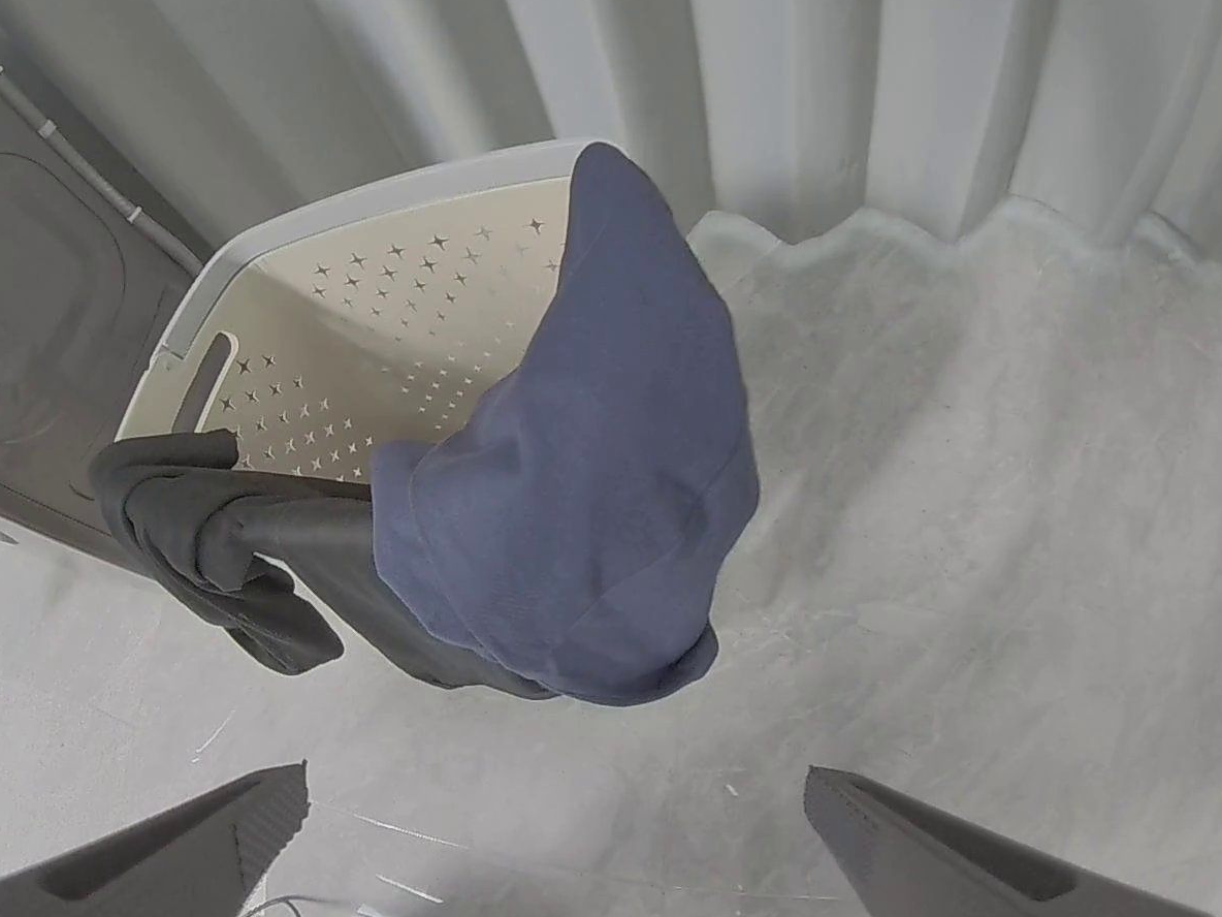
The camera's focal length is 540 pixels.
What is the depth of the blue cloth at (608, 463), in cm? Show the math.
Physical size ≈ 16.9 cm
Opposite edges: (477, 653), (720, 301)
Size in the image = sqrt((720 - 477)^2 + (653 - 301)^2) = 428 px
Distance = focal length * physical size / size in the image = 540 * 16.9 / 428 = 21.3 cm
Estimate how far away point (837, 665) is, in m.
0.452
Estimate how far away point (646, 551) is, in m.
0.210
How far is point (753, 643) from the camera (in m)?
0.484
